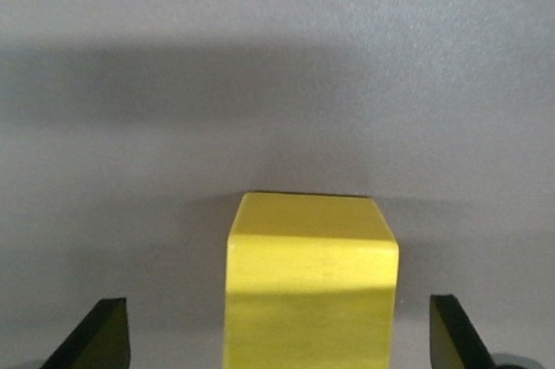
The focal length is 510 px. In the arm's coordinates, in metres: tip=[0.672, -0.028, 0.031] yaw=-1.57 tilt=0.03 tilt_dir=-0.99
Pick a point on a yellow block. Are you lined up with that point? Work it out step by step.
Yellow block: pixel (311, 257)
Where the gripper would land: (279, 306)
Error right in the image ≈ 0.011 m
Error up in the image ≈ 0.022 m
Image right, in the arm's axes = (cos(yaw), sin(yaw)) = (cos(-1.57), sin(-1.57)) = (0.001, -1.000)
Image up, in the arm's axes = (-sin(yaw), cos(yaw)) = (1.000, 0.001)
Move = error right * image right + error up * image up = 0.011 * (0.001, -1.000) + 0.022 * (1.000, 0.001) = (0.022, -0.011) m
Target = tip + move = (0.672, -0.028) + (0.022, -0.011) = (0.694, -0.039) m
Length of the move = sqrt(0.022^2 + (-0.011)^2) = 0.025 m
Lined up (within 0.02 m)? 0.025 >= 0.02, so no
